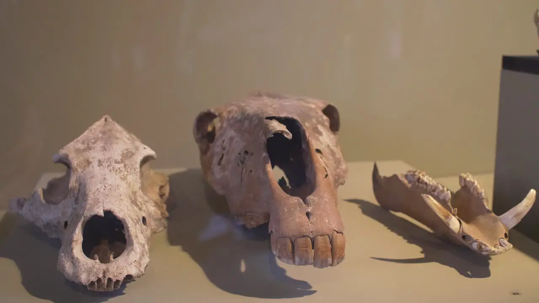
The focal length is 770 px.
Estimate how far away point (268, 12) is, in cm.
143.0
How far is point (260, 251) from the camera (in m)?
1.063
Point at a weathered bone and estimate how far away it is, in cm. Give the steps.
Position in the image: (103, 200)
Edges: (92, 289), (110, 117)
Span in pixels = √((110 − 92)² + (289 − 117)²) = 173 px
True span ≈ 23.0 cm
Depth = focal length × true span / span in pixels = 770 × 23.0 / 173 = 102.4 cm
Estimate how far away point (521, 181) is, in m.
1.145
